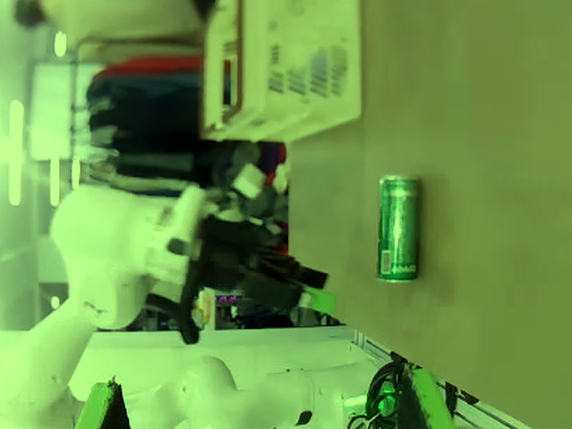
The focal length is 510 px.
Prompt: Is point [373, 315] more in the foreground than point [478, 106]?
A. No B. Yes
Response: A

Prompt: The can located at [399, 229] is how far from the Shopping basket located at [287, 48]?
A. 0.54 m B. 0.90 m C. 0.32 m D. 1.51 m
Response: C

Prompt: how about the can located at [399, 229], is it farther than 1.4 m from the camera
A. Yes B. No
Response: B

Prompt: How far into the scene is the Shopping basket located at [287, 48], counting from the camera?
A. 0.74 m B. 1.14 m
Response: A

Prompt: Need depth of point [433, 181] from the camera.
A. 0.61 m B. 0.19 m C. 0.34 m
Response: A

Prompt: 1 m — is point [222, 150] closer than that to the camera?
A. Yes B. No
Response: B

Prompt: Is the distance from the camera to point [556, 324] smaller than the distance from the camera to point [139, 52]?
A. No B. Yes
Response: B

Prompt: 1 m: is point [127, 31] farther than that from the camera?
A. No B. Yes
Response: B

